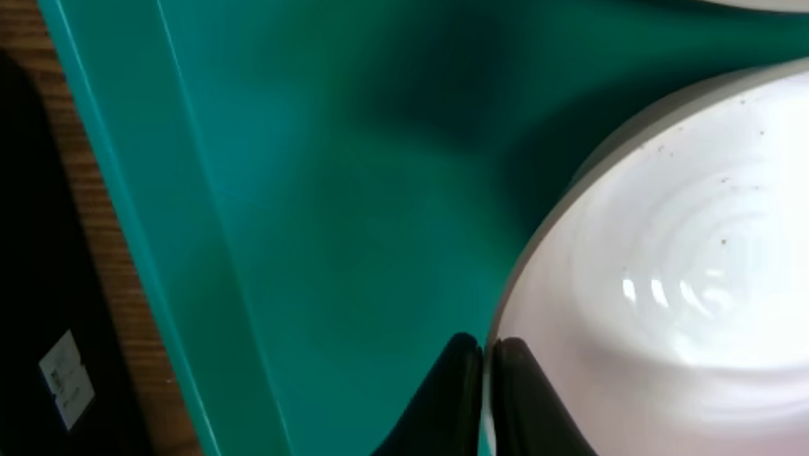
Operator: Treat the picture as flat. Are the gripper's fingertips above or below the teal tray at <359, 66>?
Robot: Below
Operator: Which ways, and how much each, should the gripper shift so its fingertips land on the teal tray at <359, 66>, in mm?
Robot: 28 mm to the left / 38 mm up / 50 mm forward
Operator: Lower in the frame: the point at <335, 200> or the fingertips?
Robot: The fingertips
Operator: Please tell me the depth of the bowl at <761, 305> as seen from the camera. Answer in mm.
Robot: ~131 mm
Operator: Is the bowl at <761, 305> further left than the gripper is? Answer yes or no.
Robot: No
